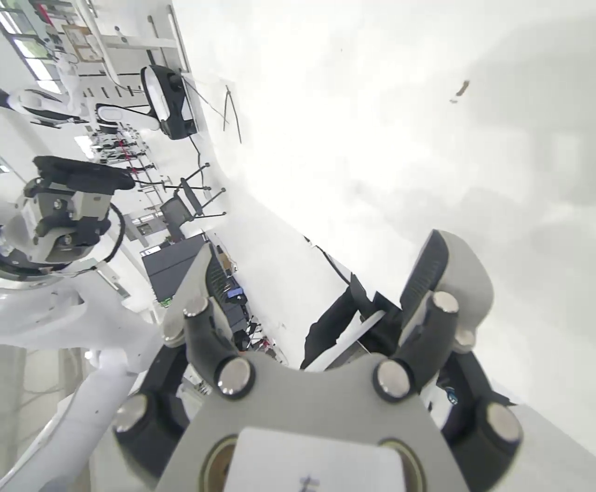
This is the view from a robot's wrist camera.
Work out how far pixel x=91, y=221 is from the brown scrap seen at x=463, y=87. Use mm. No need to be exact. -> 319 mm or so.
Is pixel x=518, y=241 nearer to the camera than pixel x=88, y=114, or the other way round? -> I'd say pixel x=518, y=241.
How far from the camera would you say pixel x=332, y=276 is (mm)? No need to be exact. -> About 1636 mm from the camera.
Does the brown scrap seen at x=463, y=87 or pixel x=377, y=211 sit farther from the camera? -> Pixel x=377, y=211 is deeper.
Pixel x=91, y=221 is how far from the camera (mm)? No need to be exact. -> Depth: 198 mm.
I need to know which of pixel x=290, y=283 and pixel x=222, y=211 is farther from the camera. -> Pixel x=222, y=211 is further.
